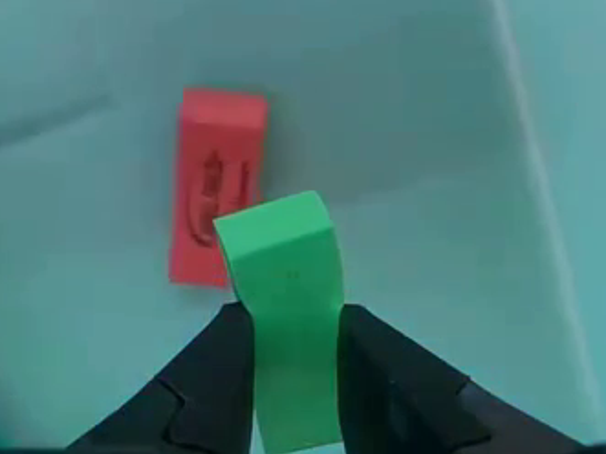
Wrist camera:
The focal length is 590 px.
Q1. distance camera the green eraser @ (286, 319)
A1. about 9.8cm

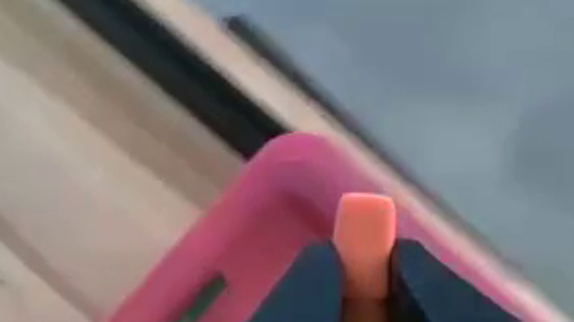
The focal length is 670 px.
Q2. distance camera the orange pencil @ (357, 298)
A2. about 9.6cm

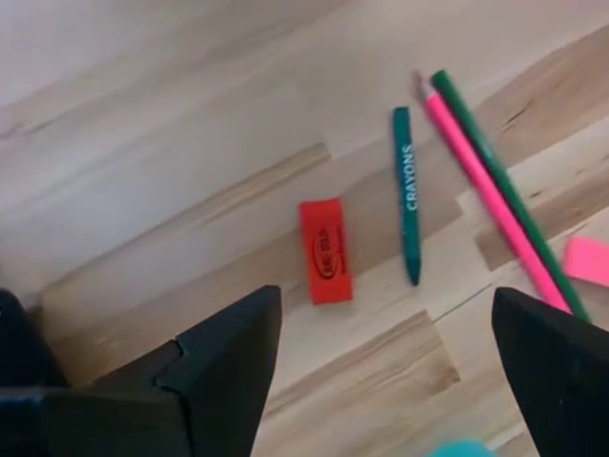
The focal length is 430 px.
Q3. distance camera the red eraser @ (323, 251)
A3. about 21.2cm

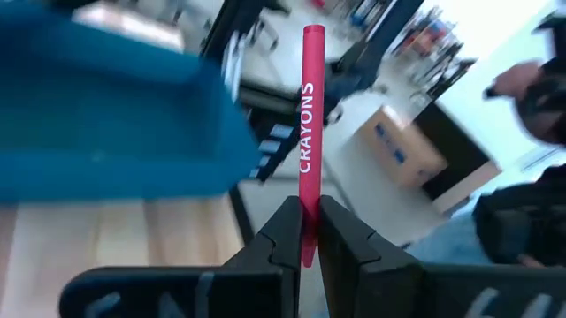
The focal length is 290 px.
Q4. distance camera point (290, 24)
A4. about 428.4cm

